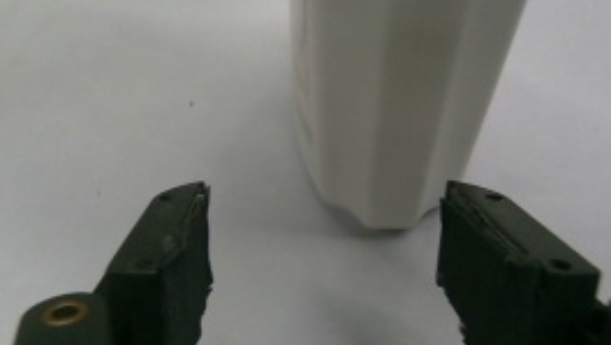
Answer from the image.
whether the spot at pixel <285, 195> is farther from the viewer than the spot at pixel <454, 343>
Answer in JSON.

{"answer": true}

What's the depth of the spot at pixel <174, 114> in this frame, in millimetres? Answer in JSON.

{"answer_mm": 180}

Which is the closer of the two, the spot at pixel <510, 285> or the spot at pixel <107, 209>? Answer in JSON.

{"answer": "spot at pixel <510, 285>"}

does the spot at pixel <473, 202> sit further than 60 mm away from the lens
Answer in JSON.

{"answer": true}

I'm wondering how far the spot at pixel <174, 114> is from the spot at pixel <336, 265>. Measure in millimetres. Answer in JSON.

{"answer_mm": 82}

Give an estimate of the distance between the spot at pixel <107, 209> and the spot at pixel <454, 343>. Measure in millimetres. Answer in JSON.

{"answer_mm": 111}

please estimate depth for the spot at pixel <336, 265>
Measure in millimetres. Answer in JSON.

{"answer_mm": 145}

